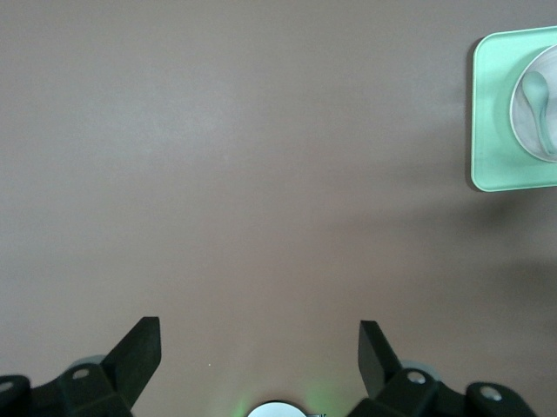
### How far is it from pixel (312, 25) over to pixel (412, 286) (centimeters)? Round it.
Just about 51 cm.

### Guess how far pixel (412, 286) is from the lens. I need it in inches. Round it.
Close to 26 in.

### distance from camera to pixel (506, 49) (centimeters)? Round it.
I'd estimate 56 cm.

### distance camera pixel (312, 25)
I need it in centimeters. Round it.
Roughly 57 cm.

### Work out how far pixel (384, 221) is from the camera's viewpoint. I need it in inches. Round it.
About 25 in.

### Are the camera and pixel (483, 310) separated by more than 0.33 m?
yes

